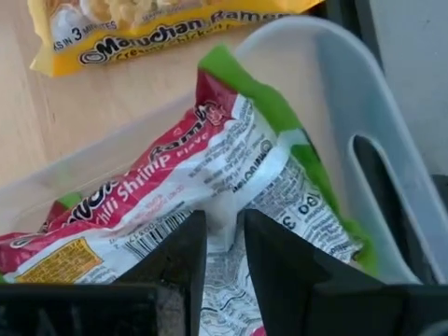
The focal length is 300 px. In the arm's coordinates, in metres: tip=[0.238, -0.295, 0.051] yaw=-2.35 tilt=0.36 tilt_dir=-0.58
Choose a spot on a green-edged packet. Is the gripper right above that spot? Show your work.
Green-edged packet: pixel (220, 177)
Going straight down, the gripper lands at: (223, 222)
Error right in the picture ~ -0.001 m
Error up in the picture ~ 0.016 m
Picture right, in the arm's axes = (cos(yaw), sin(yaw)) = (cos(-2.35), sin(-2.35)) = (-0.703, -0.711)
Picture up, in the arm's axes = (-sin(yaw), cos(yaw)) = (0.711, -0.703)
Move = error right * picture right + error up * picture up = -0.001 * (-0.703, -0.711) + 0.016 * (0.711, -0.703) = (0.012, -0.011) m
New position = tip + move = (0.238, -0.295) + (0.012, -0.011) = (0.250, -0.306) m
Distance to move = sqrt(0.012**2 + (-0.011)**2) = 0.016 m
Lined up (within 0.02 m)? 0.016 < 0.02, so yes
